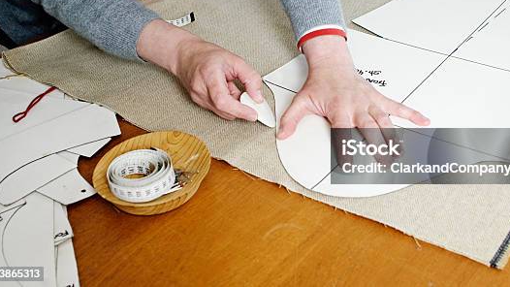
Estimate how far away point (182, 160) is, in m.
0.795
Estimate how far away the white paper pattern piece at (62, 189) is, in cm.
79.5
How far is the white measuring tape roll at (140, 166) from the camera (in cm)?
75.0
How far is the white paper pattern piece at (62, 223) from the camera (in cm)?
74.2
